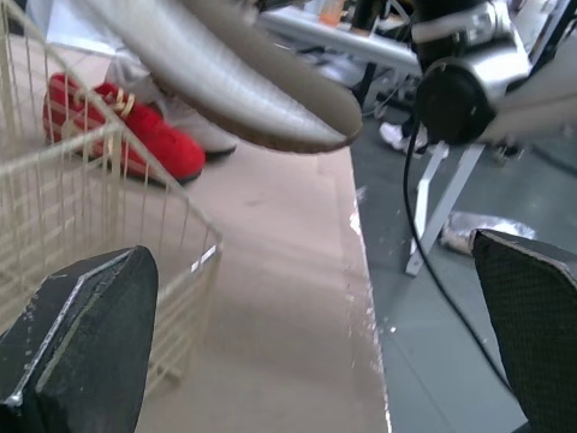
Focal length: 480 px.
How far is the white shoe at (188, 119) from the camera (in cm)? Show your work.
Real size ≈ 15.3 cm
Opposite edges: (112, 62), (232, 152)
Size in the image = √((232 − 112)² + (152 − 62)²) = 150 px
Depth = focal length × real size / size in the image = 480 × 15.3 / 150 = 49.0 cm
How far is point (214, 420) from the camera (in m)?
0.258
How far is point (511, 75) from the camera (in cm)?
32.8
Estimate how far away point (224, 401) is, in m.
0.268
